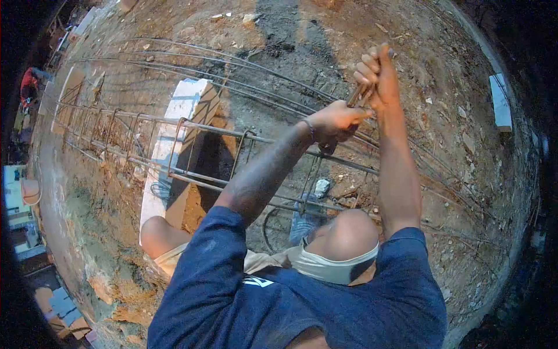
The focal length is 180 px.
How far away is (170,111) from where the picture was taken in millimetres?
439

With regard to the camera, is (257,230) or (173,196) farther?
(257,230)

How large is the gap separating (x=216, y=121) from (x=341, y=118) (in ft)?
1.679

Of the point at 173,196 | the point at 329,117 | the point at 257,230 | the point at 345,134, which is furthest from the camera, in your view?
the point at 257,230

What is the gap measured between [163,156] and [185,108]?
0.499 ft

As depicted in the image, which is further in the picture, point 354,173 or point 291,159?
point 354,173

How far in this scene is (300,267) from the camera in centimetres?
32.9

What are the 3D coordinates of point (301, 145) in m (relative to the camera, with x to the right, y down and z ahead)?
(0.036, -0.046, 0.303)

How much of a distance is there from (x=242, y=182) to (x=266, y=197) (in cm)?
4.7

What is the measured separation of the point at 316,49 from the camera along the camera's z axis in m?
0.655

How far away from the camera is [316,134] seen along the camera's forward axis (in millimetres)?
299

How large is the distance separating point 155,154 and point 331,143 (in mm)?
482

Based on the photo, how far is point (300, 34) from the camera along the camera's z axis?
658 millimetres

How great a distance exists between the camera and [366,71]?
0.235m

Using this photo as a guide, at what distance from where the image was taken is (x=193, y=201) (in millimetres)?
658

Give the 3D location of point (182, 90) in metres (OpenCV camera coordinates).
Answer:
(-0.294, -0.245, 0.437)

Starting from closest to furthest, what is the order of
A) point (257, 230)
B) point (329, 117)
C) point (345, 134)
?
point (329, 117) < point (345, 134) < point (257, 230)

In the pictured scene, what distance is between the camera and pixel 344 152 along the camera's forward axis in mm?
664

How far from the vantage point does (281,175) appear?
298 millimetres

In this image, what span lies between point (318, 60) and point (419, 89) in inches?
21.74

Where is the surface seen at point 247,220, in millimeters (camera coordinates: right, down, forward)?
(-51, 73, 264)

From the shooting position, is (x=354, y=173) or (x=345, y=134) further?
(x=354, y=173)

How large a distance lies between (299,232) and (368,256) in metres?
0.368
